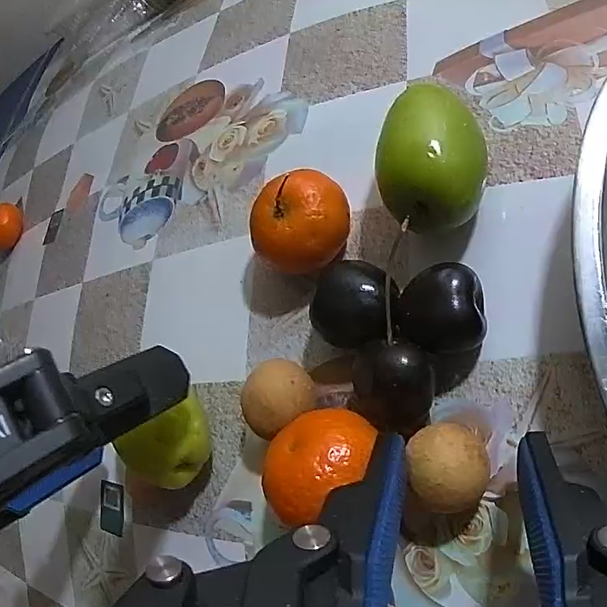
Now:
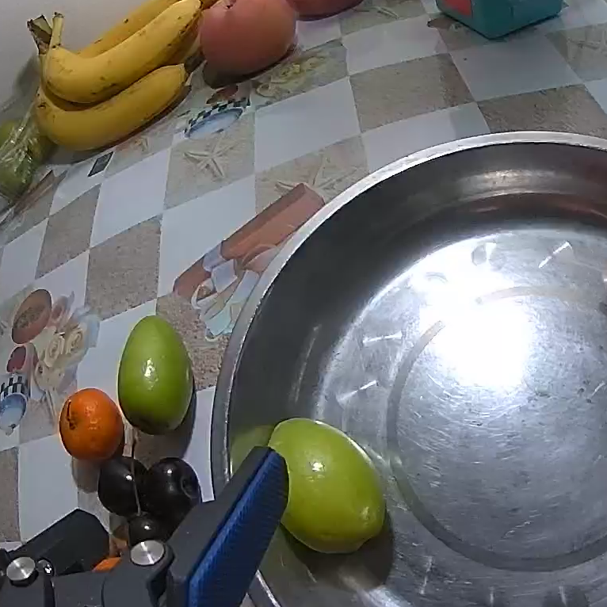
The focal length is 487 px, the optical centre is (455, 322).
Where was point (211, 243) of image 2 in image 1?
[488, 31]
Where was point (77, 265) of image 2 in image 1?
[268, 50]
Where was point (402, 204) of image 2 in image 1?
out of view
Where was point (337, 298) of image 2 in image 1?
out of view
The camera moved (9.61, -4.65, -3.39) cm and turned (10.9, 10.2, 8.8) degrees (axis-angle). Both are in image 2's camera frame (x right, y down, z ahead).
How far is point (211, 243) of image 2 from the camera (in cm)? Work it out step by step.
Same point in image 1: (488, 31)
Lens distortion: too large to triangulate
Estimated depth ≈ 24.1 cm
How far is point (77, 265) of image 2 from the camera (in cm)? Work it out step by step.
Same point in image 1: (268, 50)
Lens distortion: too large to triangulate
Estimated depth ≈ 25.3 cm
